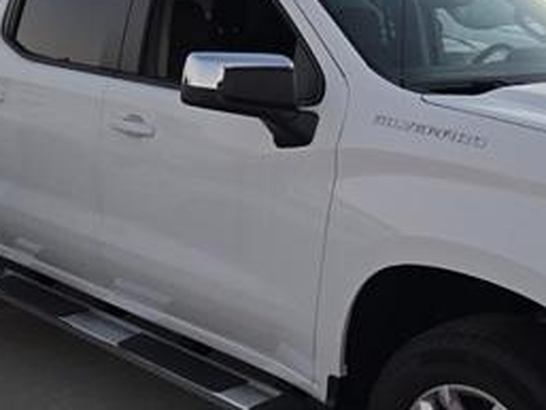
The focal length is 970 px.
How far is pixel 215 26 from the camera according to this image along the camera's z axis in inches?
139

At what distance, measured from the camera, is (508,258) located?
2347mm

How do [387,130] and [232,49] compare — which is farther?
[232,49]

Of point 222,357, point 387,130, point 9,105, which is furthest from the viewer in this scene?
point 9,105

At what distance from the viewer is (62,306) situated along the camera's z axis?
164 inches

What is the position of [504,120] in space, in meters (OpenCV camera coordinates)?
(0.60, -0.22, 2.48)

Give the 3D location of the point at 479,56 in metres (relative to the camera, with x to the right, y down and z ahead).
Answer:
(0.70, -0.51, 3.25)

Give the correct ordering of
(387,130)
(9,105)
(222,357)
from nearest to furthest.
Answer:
(387,130), (222,357), (9,105)

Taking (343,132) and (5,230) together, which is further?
(5,230)

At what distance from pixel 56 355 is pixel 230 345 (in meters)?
1.61

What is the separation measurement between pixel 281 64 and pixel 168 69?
0.87m

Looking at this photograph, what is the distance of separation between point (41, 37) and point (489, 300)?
241 centimetres

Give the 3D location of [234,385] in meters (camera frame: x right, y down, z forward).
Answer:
(-0.12, 0.59, 3.28)

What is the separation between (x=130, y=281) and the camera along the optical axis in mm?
3741

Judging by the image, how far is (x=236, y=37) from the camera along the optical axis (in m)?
3.47

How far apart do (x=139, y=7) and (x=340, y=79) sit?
3.86 ft

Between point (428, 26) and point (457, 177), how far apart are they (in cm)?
96

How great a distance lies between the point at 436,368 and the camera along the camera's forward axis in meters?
2.56

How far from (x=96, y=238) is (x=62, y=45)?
0.84m

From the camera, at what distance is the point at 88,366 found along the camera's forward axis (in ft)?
14.9

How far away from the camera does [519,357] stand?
2365mm

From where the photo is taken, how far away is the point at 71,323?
13.0ft

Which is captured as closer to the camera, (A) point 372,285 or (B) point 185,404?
(A) point 372,285
